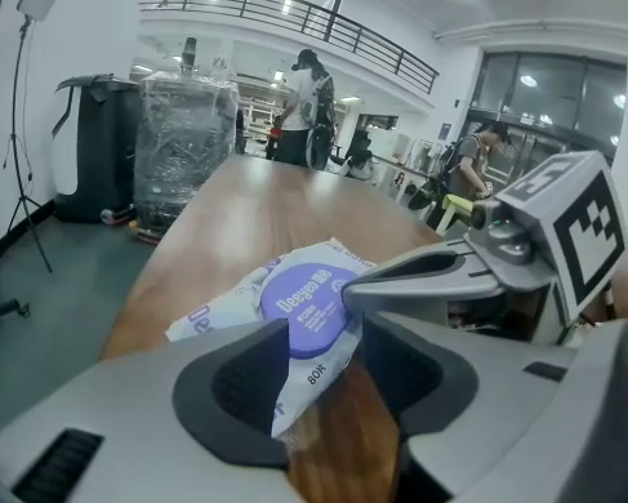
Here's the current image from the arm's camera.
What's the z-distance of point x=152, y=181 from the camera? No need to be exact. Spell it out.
Eight hundred seventy-seven millimetres
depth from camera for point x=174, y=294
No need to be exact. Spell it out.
One hundred fifty-three millimetres
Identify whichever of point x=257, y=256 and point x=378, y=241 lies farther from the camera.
Point x=378, y=241
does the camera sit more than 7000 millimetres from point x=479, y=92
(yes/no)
No
